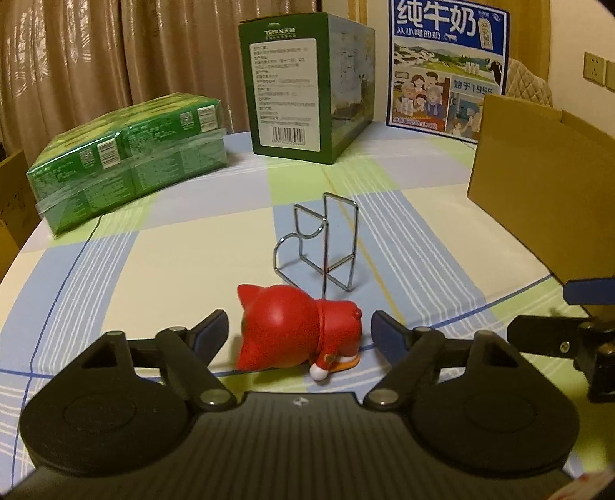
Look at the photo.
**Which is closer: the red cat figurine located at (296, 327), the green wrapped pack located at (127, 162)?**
The red cat figurine is closest.

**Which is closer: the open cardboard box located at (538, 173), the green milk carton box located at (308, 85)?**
The open cardboard box is closest.

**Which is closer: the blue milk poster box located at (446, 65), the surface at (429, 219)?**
The surface at (429, 219) is closest.

